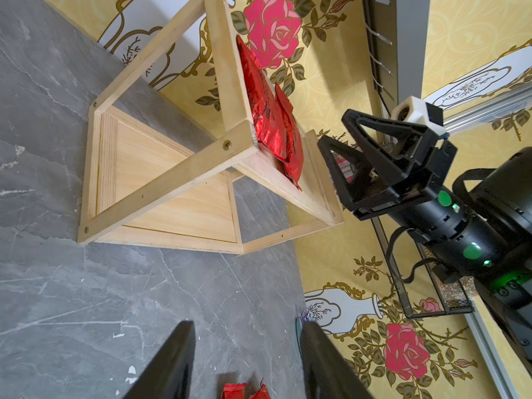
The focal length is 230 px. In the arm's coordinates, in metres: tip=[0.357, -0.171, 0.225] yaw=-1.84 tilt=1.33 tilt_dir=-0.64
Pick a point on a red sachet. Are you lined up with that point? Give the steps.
Red sachet: pixel (267, 113)
Going straight down, the gripper lands at: (24, 366)
Error right in the image: about 0.005 m
Error up in the image: about 0.137 m
Image right, in the arm's axes = (cos(yaw), sin(yaw)) = (cos(-1.84), sin(-1.84)) = (-0.266, -0.964)
Image up, in the arm's axes = (-sin(yaw), cos(yaw)) = (0.964, -0.266)
Move = error right * image right + error up * image up = 0.005 * (-0.266, -0.964) + 0.137 * (0.964, -0.266) = (0.131, -0.041) m
New position = tip + move = (0.357, -0.171) + (0.131, -0.041) = (0.488, -0.212) m
Distance to move = sqrt(0.131^2 + (-0.041)^2) = 0.137 m
Lined up (within 0.02 m)? 0.137 >= 0.02, so no
